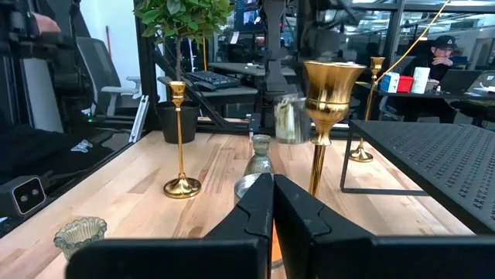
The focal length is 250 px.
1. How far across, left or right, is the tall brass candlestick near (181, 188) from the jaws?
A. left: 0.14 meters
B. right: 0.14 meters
A
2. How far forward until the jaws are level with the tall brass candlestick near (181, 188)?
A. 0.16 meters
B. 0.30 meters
B
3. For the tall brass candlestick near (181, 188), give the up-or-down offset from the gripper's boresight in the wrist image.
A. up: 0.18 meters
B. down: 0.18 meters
B
